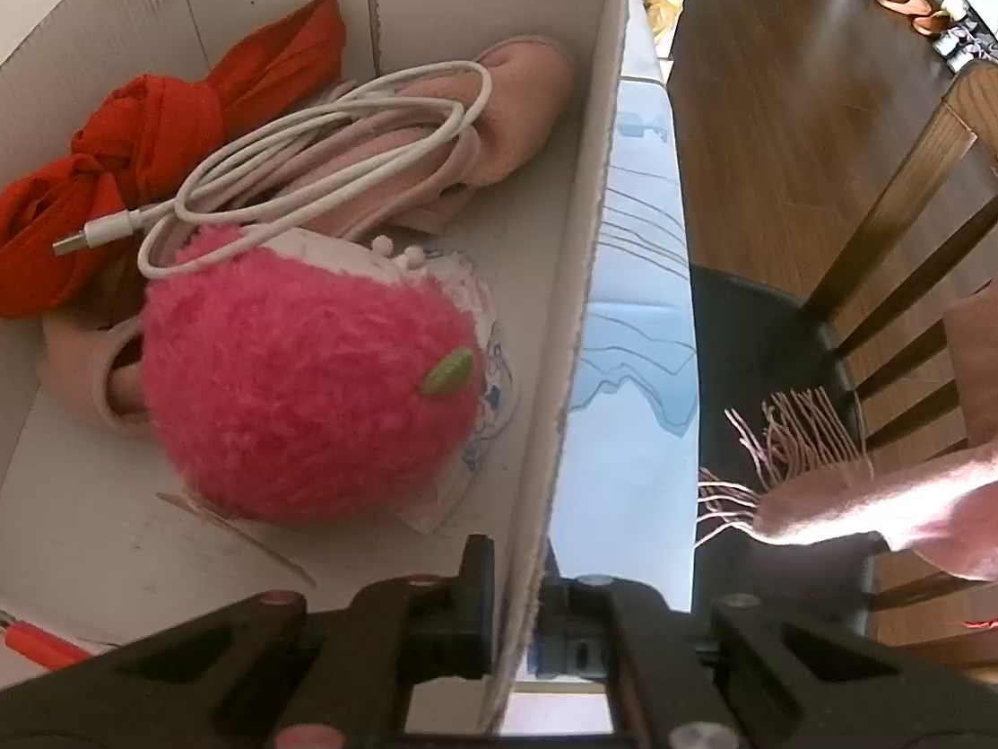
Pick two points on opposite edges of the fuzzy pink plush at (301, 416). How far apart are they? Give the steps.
Real size ~ 6.3 cm
Endpoints: (285, 520), (325, 269)
Size in pixels = sqrt((325 - 285)**2 + (520 - 269)**2) = 254 px
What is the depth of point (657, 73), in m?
0.35
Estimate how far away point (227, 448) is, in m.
0.14
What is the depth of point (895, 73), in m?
1.58
